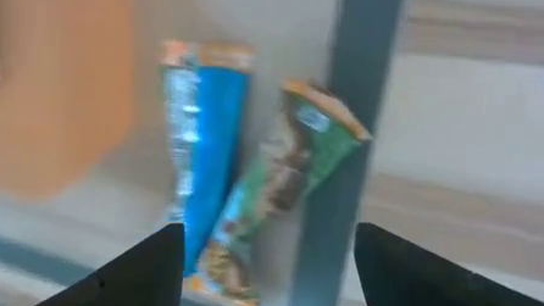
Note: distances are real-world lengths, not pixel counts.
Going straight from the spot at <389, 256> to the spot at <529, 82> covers 117 millimeters.
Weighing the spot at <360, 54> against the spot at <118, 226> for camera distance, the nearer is the spot at <360, 54>.
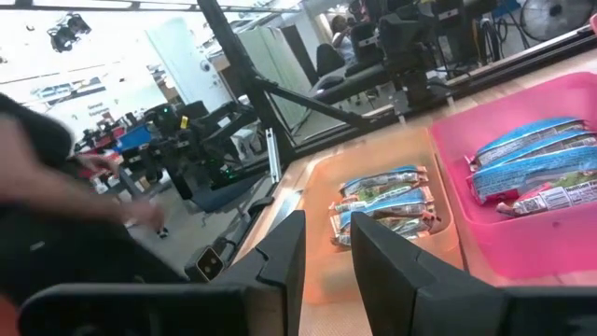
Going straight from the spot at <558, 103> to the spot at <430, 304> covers 465 millimeters.
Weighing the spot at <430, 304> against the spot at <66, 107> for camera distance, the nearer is the spot at <430, 304>.
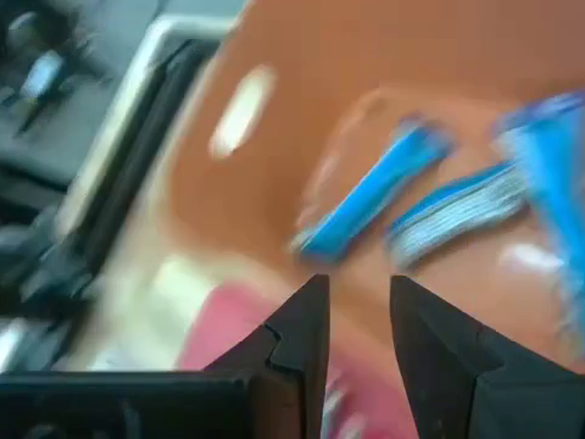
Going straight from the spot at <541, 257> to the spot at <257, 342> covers 205 millimeters.
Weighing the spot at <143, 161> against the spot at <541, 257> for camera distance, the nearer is the spot at <541, 257>.
